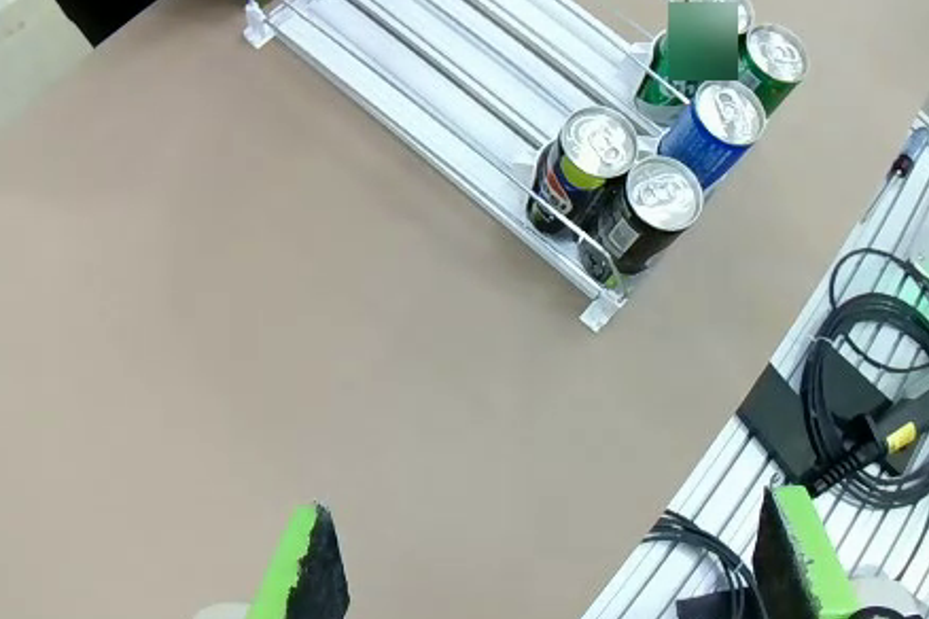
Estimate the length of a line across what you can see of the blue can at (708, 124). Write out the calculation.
Actual size ≈ 4.9 cm
Endpoints: (686, 106), (744, 153)
Apparent size = √((744 − 686)² + (153 − 106)²) = 75 px
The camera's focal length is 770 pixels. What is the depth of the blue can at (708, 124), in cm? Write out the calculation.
Distance from the camera = focal length × actual size ÷ apparent size = 770 × 4.9 ÷ 75 = 50.3 cm
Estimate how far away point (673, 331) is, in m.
0.583
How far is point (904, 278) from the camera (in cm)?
81.9
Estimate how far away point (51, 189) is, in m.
0.528
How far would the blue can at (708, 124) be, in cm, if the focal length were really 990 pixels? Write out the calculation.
Distance from the camera = focal length × actual size ÷ apparent size = 990 × 4.9 ÷ 75 = 64.7 cm
